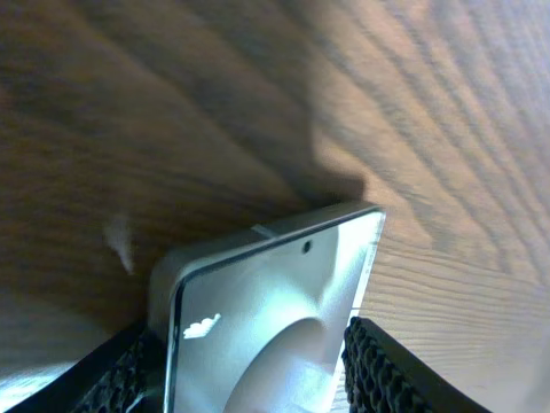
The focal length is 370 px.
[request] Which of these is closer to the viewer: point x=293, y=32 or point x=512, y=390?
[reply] Point x=293, y=32.
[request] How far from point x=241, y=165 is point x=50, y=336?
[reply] 2.3 inches.
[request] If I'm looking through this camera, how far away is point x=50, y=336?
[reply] 3.1 inches.
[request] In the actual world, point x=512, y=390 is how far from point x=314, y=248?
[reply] 15.6 inches.
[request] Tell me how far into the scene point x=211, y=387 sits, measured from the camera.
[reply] 3.2 inches.
